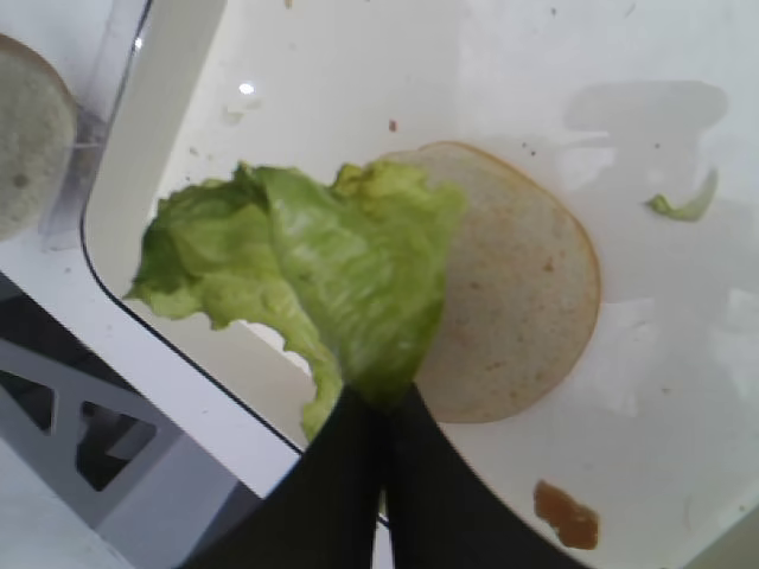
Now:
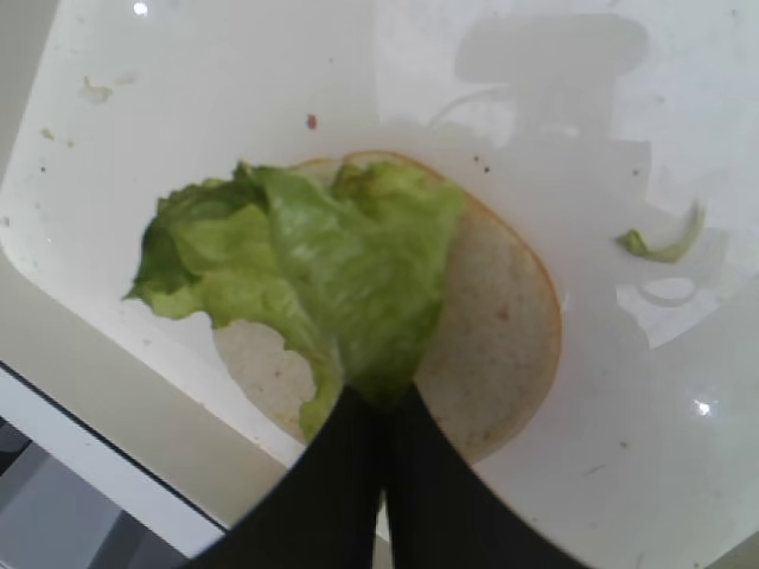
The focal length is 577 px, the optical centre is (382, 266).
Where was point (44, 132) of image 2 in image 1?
[191, 150]
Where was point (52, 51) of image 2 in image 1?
[200, 87]
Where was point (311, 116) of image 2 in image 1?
[392, 122]
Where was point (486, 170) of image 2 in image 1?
[533, 153]
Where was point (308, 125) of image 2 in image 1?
[390, 128]
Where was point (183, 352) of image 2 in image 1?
hidden
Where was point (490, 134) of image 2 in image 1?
[533, 123]
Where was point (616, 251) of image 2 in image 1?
[645, 212]
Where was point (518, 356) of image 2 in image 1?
[563, 303]
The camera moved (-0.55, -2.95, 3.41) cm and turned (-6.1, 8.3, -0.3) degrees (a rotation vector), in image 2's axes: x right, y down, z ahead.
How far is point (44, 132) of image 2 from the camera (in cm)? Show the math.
In image 1: (191, 150)
Lens distortion: small
Without the rotation = (191, 150) rotated by (6.1, -8.3, 0.3) degrees = (86, 73)
Shift in y = 73 - 132 = -59 px
Pixels from centre = 73 - 266 = -193 px
Depth = (focal length * move down - pixels from centre * move ahead) / shift = (577 * (-2.95) - (-193) * 3.41) / (-59) = (-1702.15 - (-658.13)) / (-59) = -1044.02 / (-59) = 17.7 cm
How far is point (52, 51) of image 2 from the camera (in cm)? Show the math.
In image 1: (200, 87)
Lens distortion: small
Without the rotation = (200, 87) rotated by (6.1, -8.3, 0.3) degrees = (94, 2)
Shift in y = 2 - 51 = -49 px
Pixels from centre = 2 - 266 = -264 px
Depth = (focal length * move down - pixels from centre * move ahead) / shift = (577 * (-2.95) - (-264) * 3.41) / (-49) = (-1702.15 - (-900.24)) / (-49) = -801.91 / (-49) = 16.4 cm
